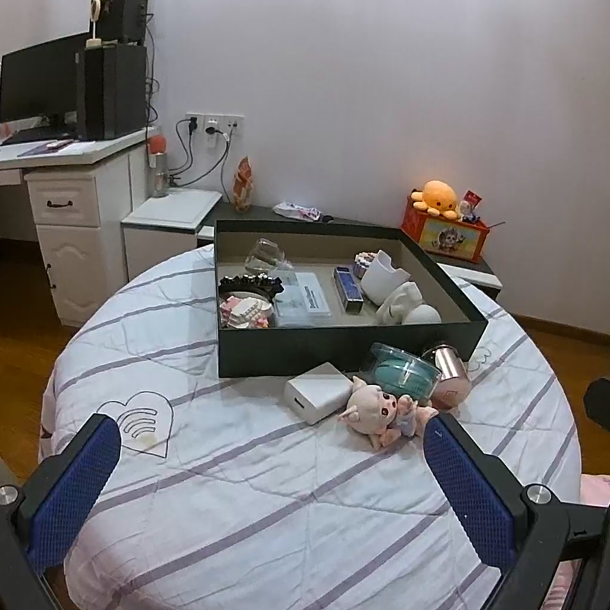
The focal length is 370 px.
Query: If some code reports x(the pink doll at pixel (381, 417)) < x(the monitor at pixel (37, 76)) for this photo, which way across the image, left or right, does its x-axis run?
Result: left
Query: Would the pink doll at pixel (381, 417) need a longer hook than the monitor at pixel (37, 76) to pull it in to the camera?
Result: no
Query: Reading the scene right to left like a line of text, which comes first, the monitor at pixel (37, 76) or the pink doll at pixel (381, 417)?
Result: the pink doll
